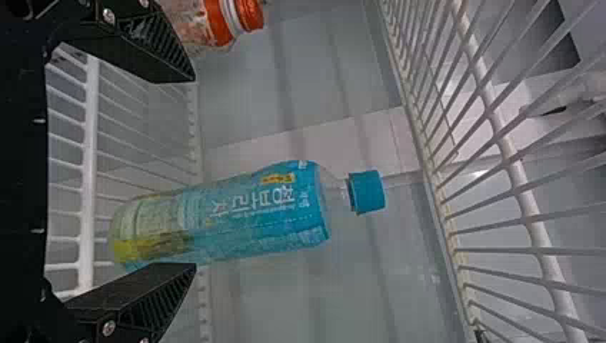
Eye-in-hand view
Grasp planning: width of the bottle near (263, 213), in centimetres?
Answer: Probably around 5.9 cm.
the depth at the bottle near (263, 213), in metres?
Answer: I'd say 0.214 m.
